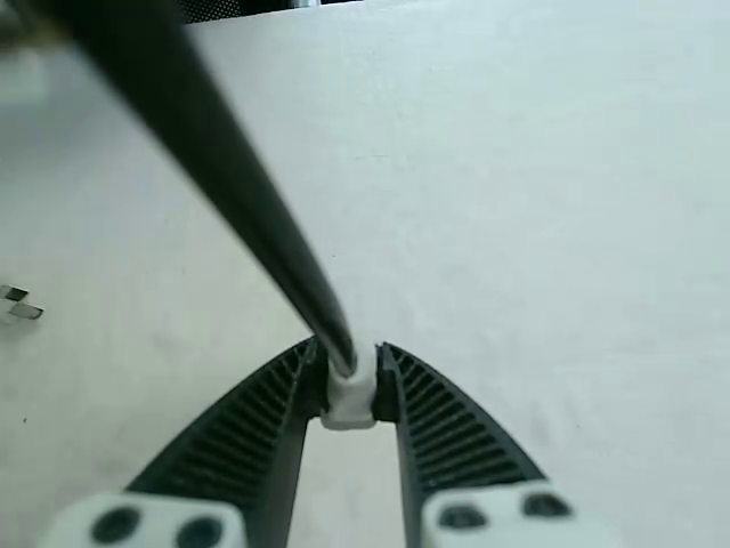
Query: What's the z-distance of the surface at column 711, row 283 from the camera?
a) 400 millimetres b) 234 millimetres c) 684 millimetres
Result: b
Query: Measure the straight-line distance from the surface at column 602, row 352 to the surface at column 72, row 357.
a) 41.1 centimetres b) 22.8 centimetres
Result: b
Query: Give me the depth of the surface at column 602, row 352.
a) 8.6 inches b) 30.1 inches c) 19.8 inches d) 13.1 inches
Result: a
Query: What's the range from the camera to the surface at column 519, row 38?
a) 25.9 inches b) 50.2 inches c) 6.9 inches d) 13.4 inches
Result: d
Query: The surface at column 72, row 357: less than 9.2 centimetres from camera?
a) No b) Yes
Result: a
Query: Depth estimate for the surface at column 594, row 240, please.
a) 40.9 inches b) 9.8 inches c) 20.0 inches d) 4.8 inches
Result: b
